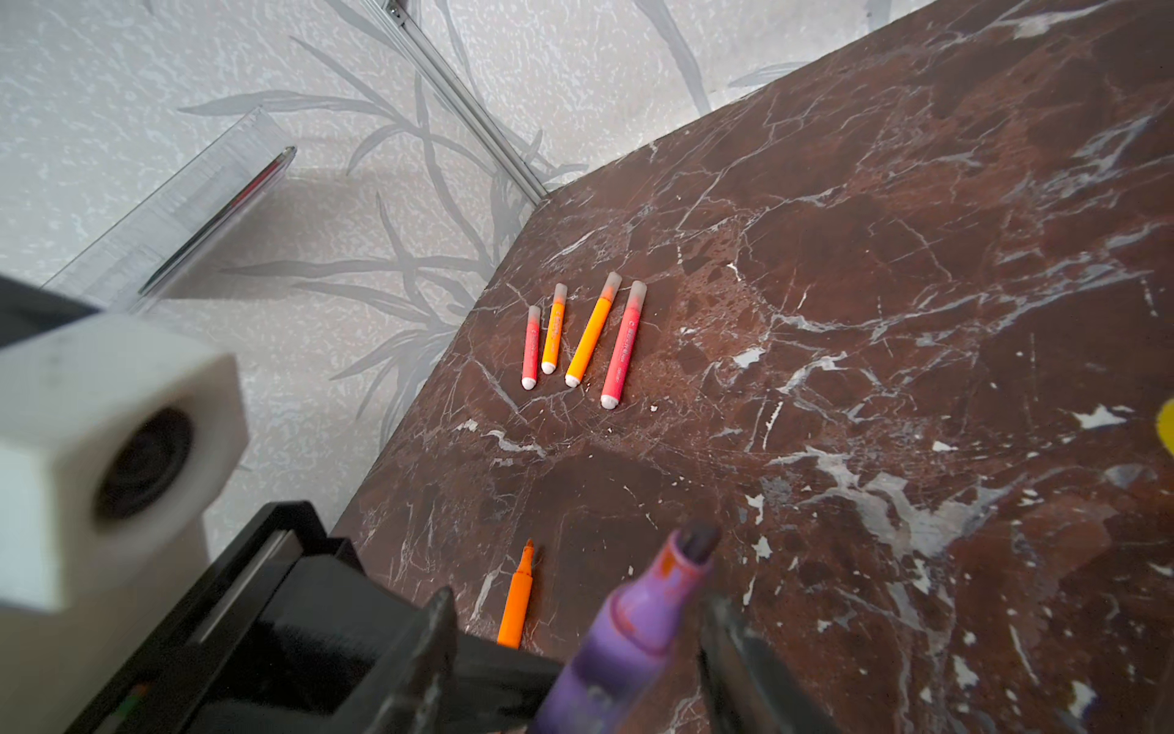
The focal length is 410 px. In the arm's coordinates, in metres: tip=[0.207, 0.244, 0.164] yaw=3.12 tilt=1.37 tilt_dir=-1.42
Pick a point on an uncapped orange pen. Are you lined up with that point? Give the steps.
Uncapped orange pen: pixel (515, 604)
Where the gripper would land if lowered straight down: (802, 722)
Offset right in the image ≈ -0.164 m
Offset up in the image ≈ 0.080 m
Image right, in the arm's axes = (cos(yaw), sin(yaw)) = (cos(3.12), sin(3.12)) = (-1.000, 0.022)
Image up, in the arm's axes = (-sin(yaw), cos(yaw)) = (-0.022, -1.000)
Move = offset right × image right + offset up × image up = -0.164 × (-1.000, 0.022) + 0.080 × (-0.022, -1.000) = (0.162, -0.084) m
Target = tip + move = (0.207, 0.244) + (0.162, -0.084) = (0.369, 0.160) m
Distance to move = √(0.162² + (-0.084)²) = 0.182 m
Lined up (within 0.02 m)? 0.182 ≥ 0.02, so no
